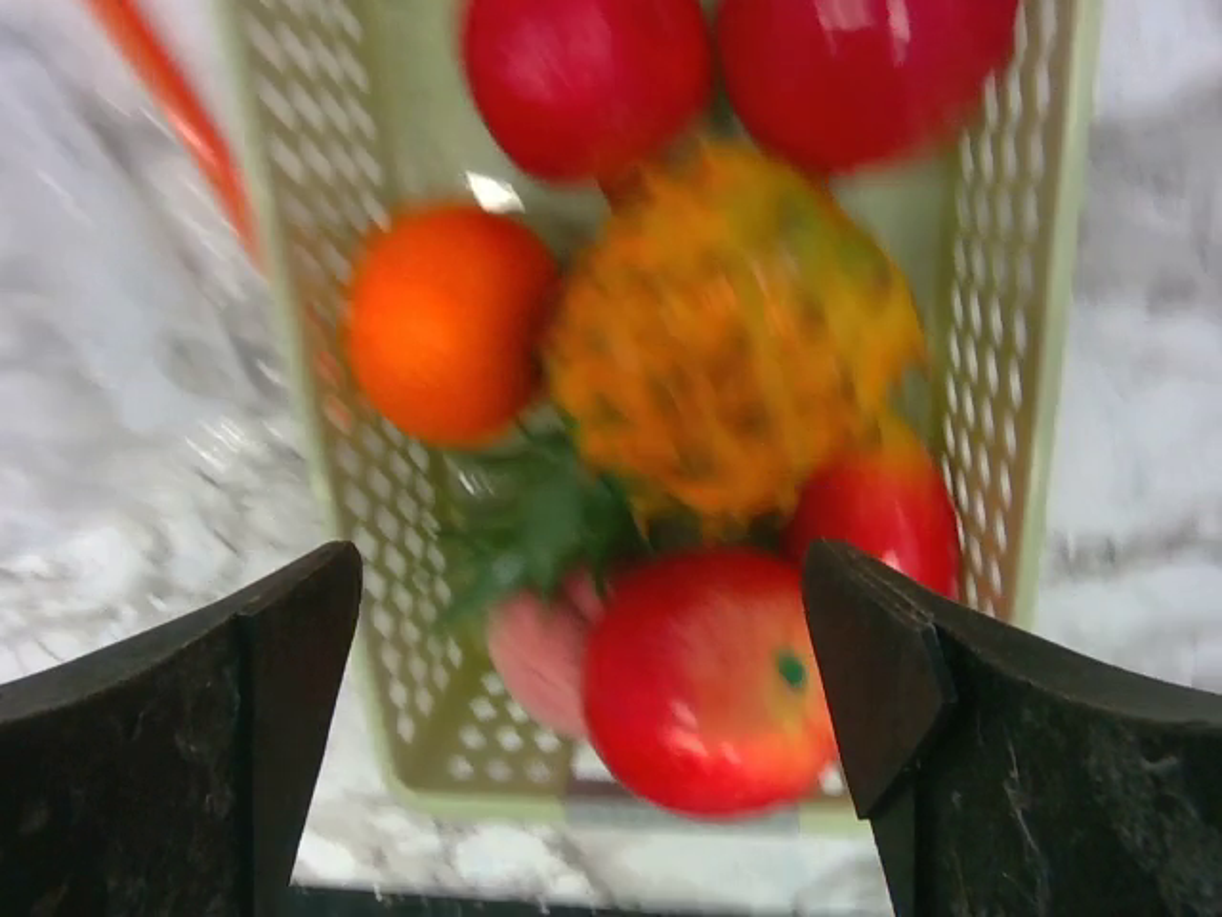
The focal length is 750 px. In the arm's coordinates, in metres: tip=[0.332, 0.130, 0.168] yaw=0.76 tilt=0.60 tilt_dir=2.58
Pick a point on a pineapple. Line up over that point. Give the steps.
Pineapple: at (736, 333)
Spot straight below the gripper: (621, 465)
Offset right in the picture ≈ 0.029 m
Offset up in the picture ≈ 0.037 m
Picture right, in the arm's axes = (cos(yaw), sin(yaw)) = (cos(0.76), sin(0.76)) = (0.725, 0.689)
Picture up, in the arm's axes = (-sin(yaw), cos(yaw)) = (-0.689, 0.725)
Move = offset right × picture right + offset up × picture up = 0.029 × (0.725, 0.689) + 0.037 × (-0.689, 0.725) = (-0.004, 0.047) m
Goal = tip + move = (0.332, 0.130) + (-0.004, 0.047) = (0.328, 0.177) m
Distance to move = √((-0.004)² + 0.047²) = 0.047 m
Lined up before moving (within 0.02 m)? 0.047 ≥ 0.02, so no
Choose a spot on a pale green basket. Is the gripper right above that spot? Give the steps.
Pale green basket: at (358, 119)
Spot straight below the gripper: (621, 465)
Offset right in the picture ≈ -0.094 m
Offset up in the picture ≈ 0.096 m
Picture right, in the arm's axes = (cos(yaw), sin(yaw)) = (cos(0.76), sin(0.76)) = (0.725, 0.689)
Picture up, in the arm's axes = (-sin(yaw), cos(yaw)) = (-0.689, 0.725)
Move = offset right × picture right + offset up × picture up = -0.094 × (0.725, 0.689) + 0.096 × (-0.689, 0.725) = (-0.134, 0.005) m
Goal = tip + move = (0.332, 0.130) + (-0.134, 0.005) = (0.198, 0.135) m
Distance to move = √((-0.134)² + 0.005²) = 0.134 m
Lined up (within 0.02 m)? 0.134 ≥ 0.02, so no
